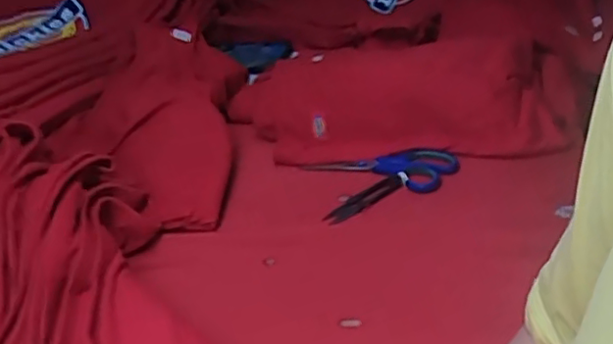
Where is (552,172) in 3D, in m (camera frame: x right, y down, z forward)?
(0.272, 0.000, 0.651)

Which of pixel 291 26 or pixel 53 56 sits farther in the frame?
pixel 291 26

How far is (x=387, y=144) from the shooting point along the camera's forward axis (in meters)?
0.73

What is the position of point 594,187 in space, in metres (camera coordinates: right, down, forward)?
(0.135, 0.007, 0.274)

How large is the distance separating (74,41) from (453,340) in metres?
0.66

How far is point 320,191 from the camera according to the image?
697 millimetres

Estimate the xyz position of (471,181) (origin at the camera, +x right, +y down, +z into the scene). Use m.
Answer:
(0.185, 0.011, 0.671)

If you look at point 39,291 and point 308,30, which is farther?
point 308,30

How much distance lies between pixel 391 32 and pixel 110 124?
428mm

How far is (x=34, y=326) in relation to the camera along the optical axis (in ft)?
1.68

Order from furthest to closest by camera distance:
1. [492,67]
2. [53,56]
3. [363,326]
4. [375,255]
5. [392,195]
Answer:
[53,56], [492,67], [392,195], [375,255], [363,326]

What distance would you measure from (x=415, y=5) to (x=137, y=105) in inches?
19.92

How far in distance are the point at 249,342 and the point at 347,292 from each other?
0.10m

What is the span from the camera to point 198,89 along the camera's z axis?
0.86m

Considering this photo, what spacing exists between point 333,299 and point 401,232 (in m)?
0.12

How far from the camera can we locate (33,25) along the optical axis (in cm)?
94.6

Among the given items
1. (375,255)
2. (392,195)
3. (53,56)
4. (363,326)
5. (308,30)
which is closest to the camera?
(363,326)

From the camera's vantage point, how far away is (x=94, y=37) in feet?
2.95

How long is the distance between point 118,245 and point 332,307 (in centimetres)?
23.1

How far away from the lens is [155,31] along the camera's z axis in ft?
3.06

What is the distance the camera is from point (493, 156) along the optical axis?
0.69m

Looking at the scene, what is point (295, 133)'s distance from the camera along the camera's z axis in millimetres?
788

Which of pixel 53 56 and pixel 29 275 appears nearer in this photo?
pixel 29 275
